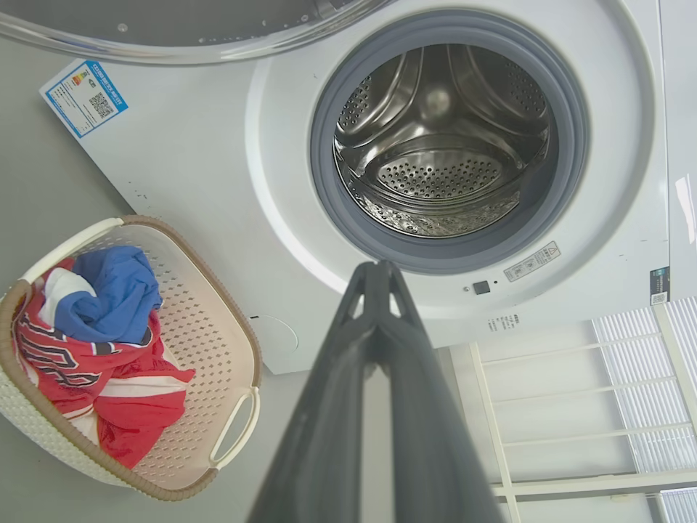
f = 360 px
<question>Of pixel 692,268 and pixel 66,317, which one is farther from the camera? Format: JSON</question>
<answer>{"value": "pixel 692,268"}</answer>
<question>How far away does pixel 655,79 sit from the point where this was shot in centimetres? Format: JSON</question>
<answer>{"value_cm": 32.9}</answer>
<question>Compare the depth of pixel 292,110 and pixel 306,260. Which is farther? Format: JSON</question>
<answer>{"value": "pixel 306,260"}</answer>
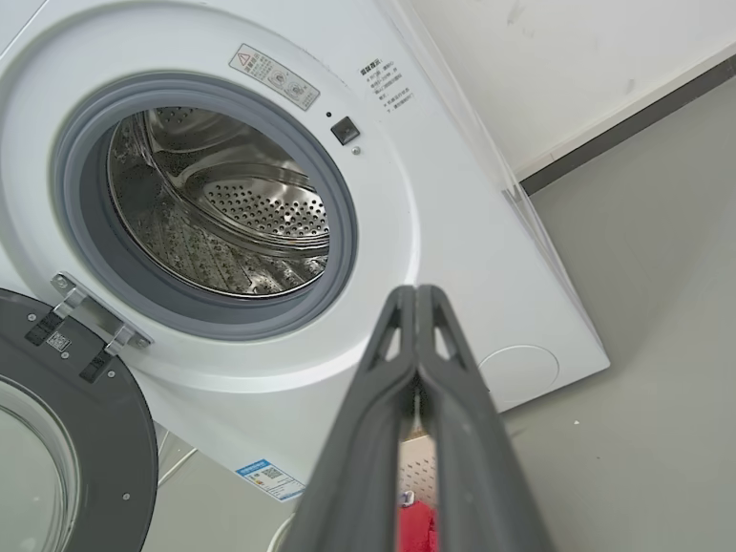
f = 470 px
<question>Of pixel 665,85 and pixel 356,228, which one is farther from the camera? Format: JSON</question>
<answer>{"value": "pixel 665,85"}</answer>
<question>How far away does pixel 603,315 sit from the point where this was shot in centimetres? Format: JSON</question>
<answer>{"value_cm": 72.6}</answer>
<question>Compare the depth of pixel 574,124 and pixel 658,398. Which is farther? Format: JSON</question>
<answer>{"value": "pixel 574,124"}</answer>
